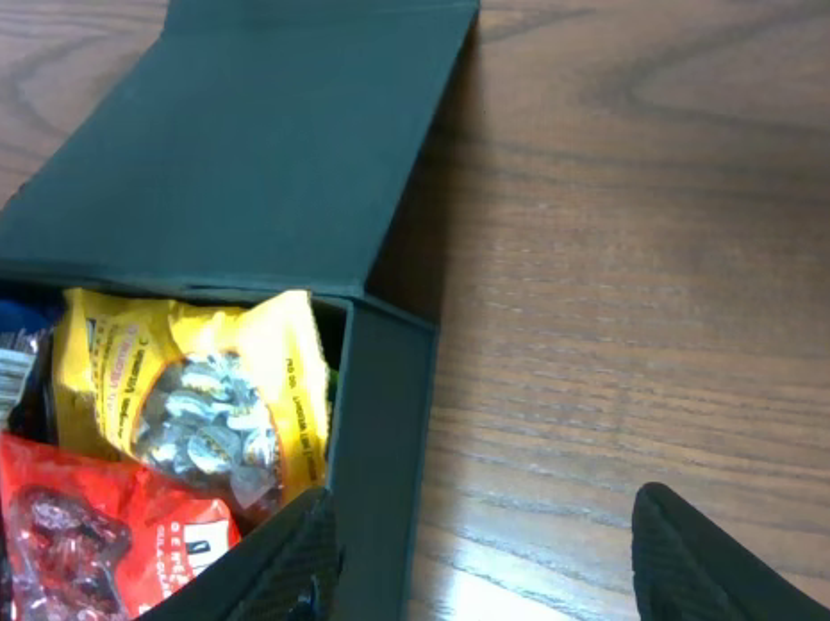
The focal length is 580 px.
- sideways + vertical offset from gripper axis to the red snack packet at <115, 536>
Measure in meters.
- left by 0.142 meters; down by 0.099 meters
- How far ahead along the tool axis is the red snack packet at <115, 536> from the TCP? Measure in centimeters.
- approximately 9.6 centimeters
